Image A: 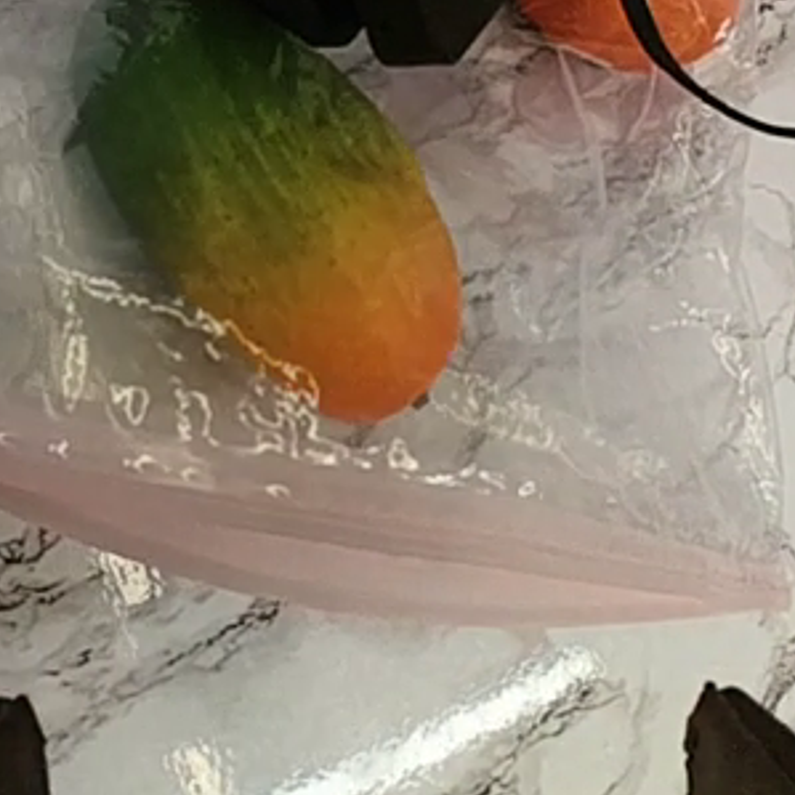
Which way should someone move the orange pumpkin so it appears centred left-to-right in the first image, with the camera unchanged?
Left
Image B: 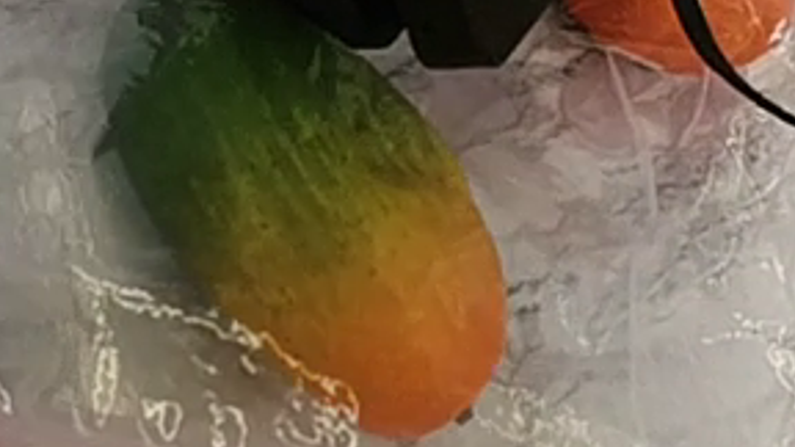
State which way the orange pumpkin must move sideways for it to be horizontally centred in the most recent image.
Left
